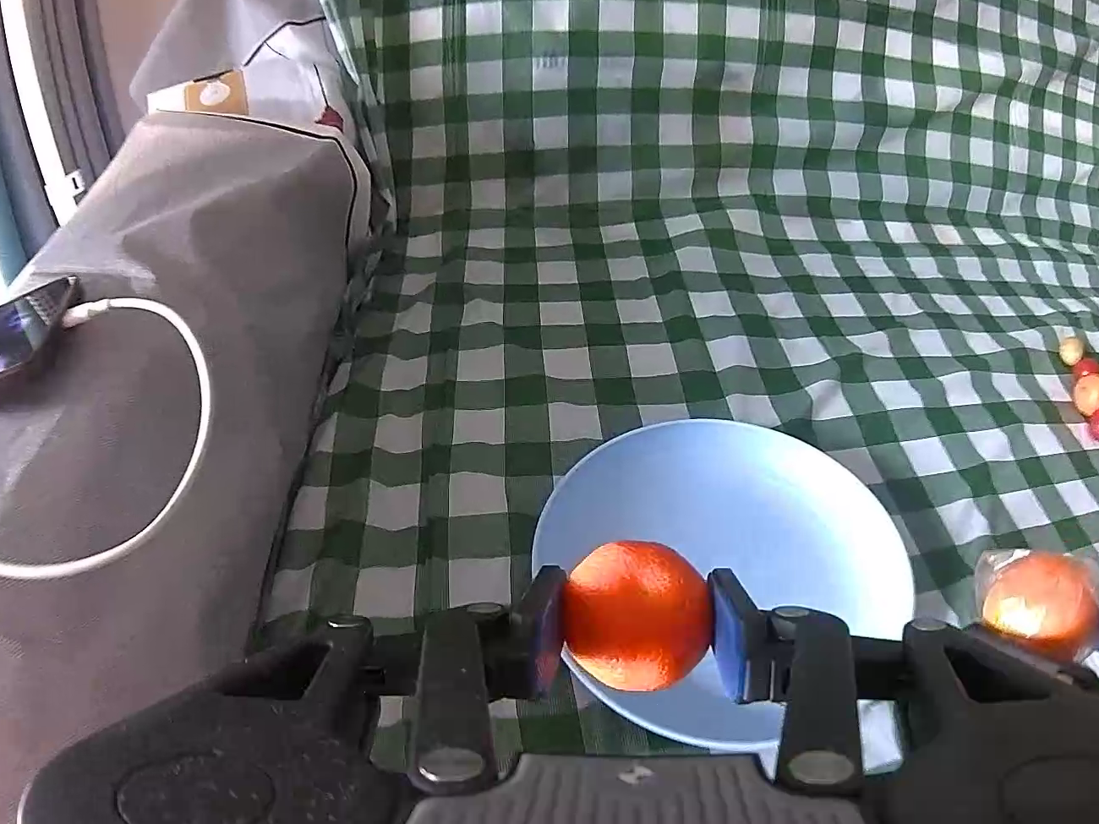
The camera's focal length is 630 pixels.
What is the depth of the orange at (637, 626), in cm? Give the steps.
Real size ≈ 3.2 cm
Edge pixels: (637, 542), (637, 690)
Size in the image = 690 − 542 = 148 px
Depth = focal length × real size / size in the image = 630 × 3.2 / 148 = 13.6 cm
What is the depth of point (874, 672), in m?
0.092
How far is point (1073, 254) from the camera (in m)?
0.595
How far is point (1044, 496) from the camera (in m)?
0.373
